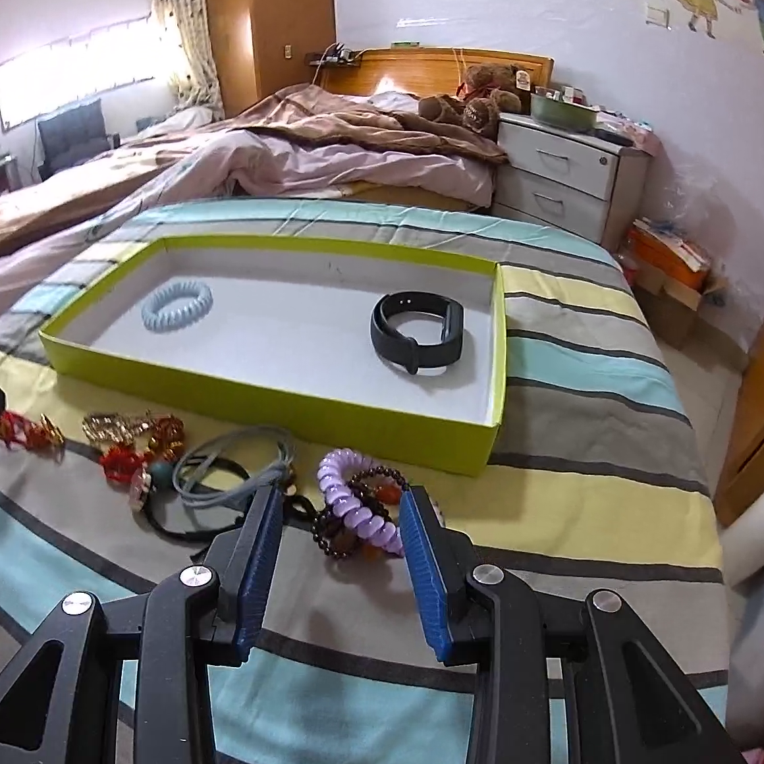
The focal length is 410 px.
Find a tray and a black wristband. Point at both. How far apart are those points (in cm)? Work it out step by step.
Tray: at (280, 352), depth ≈ 23.4 cm
Black wristband: at (393, 346), depth ≈ 21.3 cm
Gap in the image plane ≈ 6.3 cm
Depth gap = 23.4 − 21.3 = 2.1 cm
Distance = √(gap in the image plane² + depth gap²) = √(6.3² + 2.1²) = 6.6 cm
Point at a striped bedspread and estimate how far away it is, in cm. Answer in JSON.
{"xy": [342, 711], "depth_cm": 10.5}
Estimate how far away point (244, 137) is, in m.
0.720
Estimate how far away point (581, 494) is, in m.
0.157
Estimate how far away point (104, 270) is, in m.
0.350
